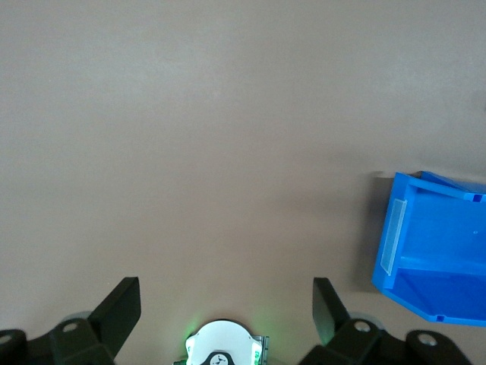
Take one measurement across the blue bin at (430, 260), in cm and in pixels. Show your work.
Actual size: about 26.0 cm
Edge pixels: (427, 319), (440, 175)
Size in pixels = sqrt((440 - 427)^2 + (319 - 175)^2) = 145 px
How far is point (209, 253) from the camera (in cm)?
65.3
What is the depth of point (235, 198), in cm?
61.7
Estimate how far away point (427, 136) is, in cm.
56.2
